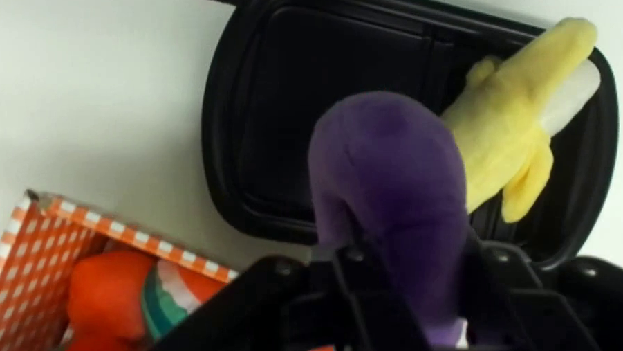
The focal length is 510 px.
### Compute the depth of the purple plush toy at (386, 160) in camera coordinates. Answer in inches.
6.0 inches

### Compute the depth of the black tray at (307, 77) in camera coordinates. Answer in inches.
12.4 inches

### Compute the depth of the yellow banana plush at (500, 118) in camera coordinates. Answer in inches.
10.7 inches

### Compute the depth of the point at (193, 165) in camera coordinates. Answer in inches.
12.2 inches

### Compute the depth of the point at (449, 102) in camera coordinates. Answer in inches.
13.0 inches

